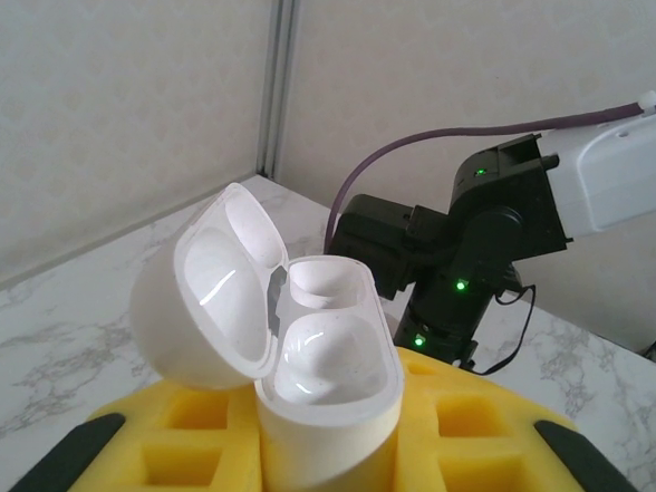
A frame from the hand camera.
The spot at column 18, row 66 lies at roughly 43 centimetres from the camera.
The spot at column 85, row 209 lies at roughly 58 centimetres from the camera.
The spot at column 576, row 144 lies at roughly 25 centimetres from the camera.
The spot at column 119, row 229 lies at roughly 64 centimetres from the camera.
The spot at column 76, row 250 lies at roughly 58 centimetres from the camera.
